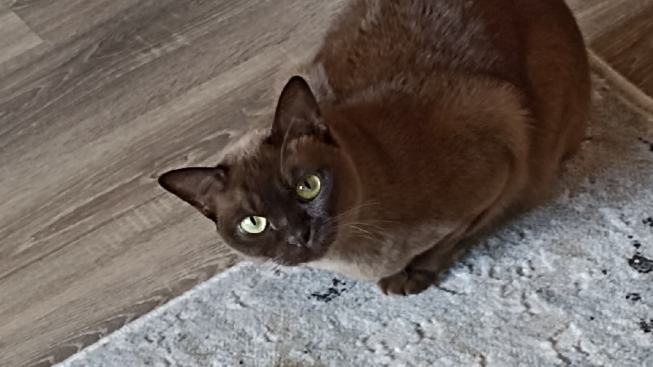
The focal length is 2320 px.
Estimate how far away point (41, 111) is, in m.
2.629
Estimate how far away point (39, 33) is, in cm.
275.0
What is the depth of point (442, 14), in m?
2.187
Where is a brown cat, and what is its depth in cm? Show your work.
Pixel: (411, 119)
Opposite edges: (244, 253), (562, 0)
Apparent size = sqrt((562 - 244)^2 + (253 - 0)^2) = 406 px
Real size: about 37.7 cm
Distance = focal length * real size / apparent size = 2320 * 37.7 / 406 = 215.4 cm
